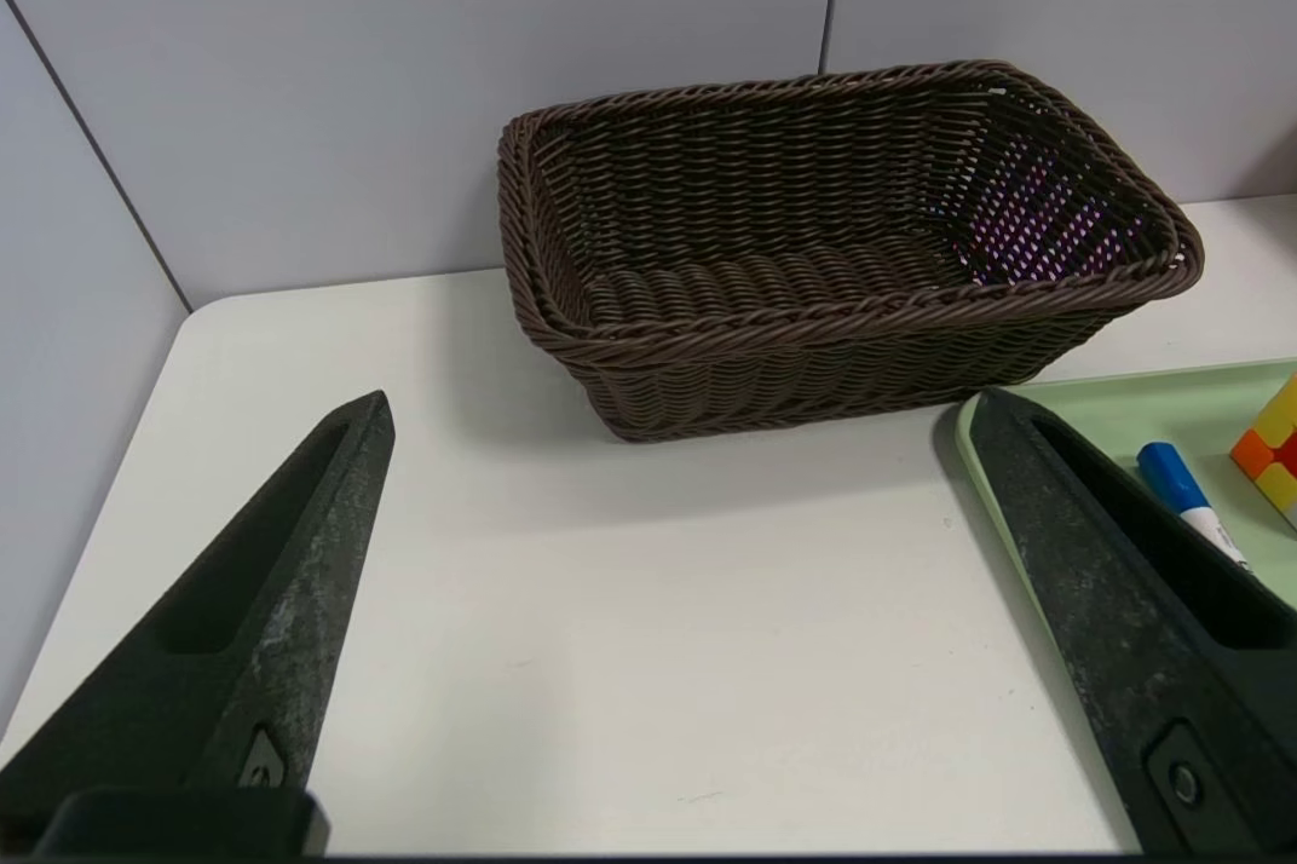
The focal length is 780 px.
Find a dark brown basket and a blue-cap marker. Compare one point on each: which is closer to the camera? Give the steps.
Dark brown basket: pixel (820, 246), depth ≈ 48.3 cm
Blue-cap marker: pixel (1165, 473), depth ≈ 35.0 cm
Compare the depths: 35.0 < 48.3
Closer to the camera: blue-cap marker
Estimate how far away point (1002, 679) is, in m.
0.308
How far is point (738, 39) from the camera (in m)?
0.417
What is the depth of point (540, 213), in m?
0.402
